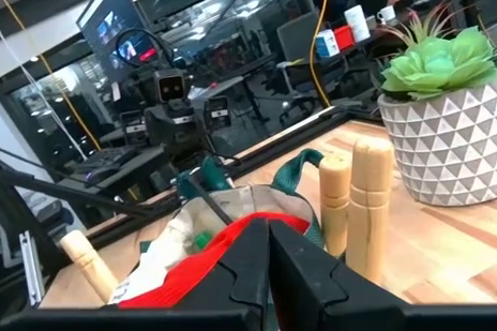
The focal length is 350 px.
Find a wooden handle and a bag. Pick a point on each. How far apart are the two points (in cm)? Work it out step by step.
Wooden handle: pixel (374, 151), depth ≈ 13.8 cm
Bag: pixel (255, 198), depth ≈ 27.7 cm
Offset across the image ≈ 5.0 cm
Depth offset = 27.7 - 13.8 = 13.9 cm
Straight-line distance = √(offset across the image² + depth offset²) = √(5.0² + 13.9²) = 14.8 cm
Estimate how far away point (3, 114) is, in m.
3.456
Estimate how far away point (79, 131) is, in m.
3.729
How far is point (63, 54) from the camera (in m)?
3.501
